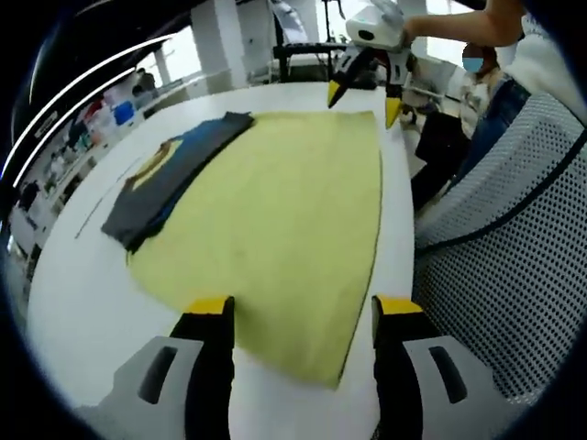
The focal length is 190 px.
Tell me how far into the scene pixel (171, 110) sits, measured from the camera. Reply in plain English.
The estimated depth of pixel (171, 110) from the camera is 25.6 in.

So which is further, pixel (243, 365) or pixel (379, 358)? Reply in plain English.
Of pixel (243, 365) and pixel (379, 358), the more remote from the camera is pixel (243, 365).

From this vantage point, how far off is pixel (239, 198)? Reply in plain English.
The camera depth at pixel (239, 198) is 7.6 in.

